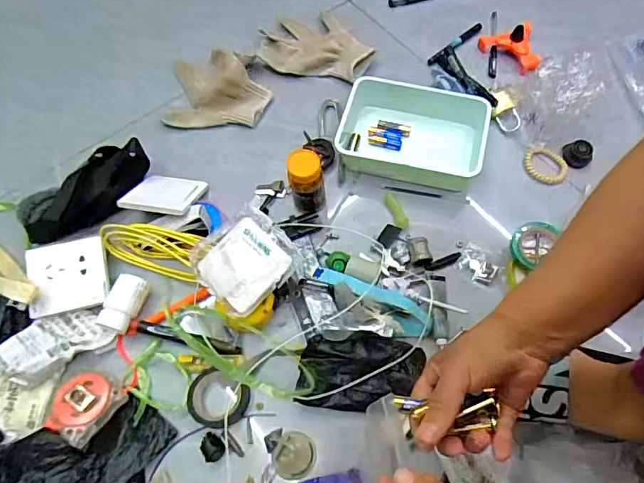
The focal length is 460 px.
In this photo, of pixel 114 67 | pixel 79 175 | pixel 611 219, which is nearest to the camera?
pixel 611 219

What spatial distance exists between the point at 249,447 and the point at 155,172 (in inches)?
16.17

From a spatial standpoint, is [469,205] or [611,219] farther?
[469,205]

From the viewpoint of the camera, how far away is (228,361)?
55.4 cm

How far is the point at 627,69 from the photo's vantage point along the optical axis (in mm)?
709

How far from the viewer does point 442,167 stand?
0.69 metres

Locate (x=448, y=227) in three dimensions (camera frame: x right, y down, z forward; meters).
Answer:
(0.177, -0.019, 0.630)

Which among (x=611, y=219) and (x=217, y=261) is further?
(x=217, y=261)

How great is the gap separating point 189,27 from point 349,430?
715 millimetres

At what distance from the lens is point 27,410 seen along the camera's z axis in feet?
1.81

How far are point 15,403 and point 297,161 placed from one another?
431 mm

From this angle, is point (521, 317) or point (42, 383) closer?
point (521, 317)

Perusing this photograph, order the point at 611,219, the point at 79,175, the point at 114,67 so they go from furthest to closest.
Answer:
the point at 114,67, the point at 79,175, the point at 611,219

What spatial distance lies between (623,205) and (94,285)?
582mm

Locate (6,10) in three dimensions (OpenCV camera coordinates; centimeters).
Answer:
(-57.1, -42.0, 88.7)

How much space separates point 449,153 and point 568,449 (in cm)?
42.3

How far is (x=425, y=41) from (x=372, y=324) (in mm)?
529

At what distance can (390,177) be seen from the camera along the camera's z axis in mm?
673

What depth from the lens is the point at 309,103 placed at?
2.515 ft

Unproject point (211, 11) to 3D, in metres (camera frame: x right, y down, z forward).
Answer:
(-0.194, -0.411, 0.840)

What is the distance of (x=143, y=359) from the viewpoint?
567mm

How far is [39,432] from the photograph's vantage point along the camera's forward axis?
533 millimetres

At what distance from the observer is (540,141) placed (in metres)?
0.66
